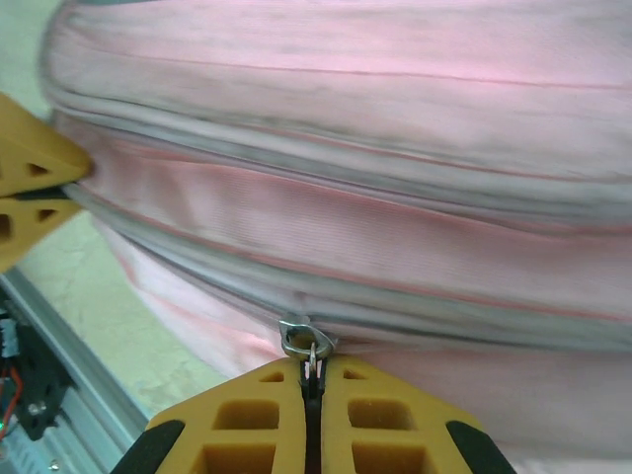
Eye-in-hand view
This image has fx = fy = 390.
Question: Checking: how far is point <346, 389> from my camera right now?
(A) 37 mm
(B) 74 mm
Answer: (B)

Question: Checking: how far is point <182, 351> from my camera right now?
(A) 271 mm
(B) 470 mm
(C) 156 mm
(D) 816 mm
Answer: (A)

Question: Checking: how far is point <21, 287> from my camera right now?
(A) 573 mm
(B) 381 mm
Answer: (B)

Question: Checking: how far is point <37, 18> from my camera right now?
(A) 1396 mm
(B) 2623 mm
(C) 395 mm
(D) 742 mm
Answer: (C)

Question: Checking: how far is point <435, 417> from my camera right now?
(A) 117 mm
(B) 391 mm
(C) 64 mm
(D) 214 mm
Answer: (C)

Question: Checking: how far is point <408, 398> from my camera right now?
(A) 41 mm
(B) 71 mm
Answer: (B)

